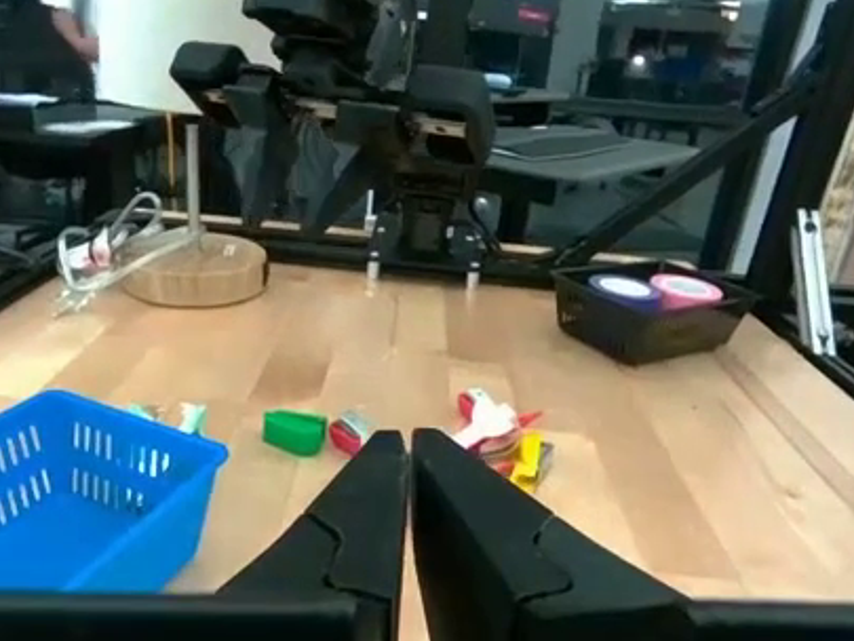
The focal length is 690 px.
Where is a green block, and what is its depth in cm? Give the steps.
Location: (294, 429)
Edge pixels: (265, 429), (323, 437)
Apparent size = sqrt((323 - 265)^2 + (437 - 429)^2) = 59 px
Actual size: about 3.8 cm
Depth = focal length * actual size / apparent size = 690 * 3.8 / 59 = 44.4 cm
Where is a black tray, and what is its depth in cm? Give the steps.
Location: (644, 336)
Edge pixels: (560, 319), (751, 304)
Apparent size = sqrt((751 - 560)^2 + (319 - 304)^2) = 192 px
Actual size: about 17.0 cm
Depth = focal length * actual size / apparent size = 690 * 17.0 / 192 = 61.1 cm
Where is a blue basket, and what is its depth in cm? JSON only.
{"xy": [53, 502], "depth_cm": 35.2}
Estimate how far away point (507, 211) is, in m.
1.214
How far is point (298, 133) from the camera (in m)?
0.400
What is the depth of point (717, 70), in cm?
344.1
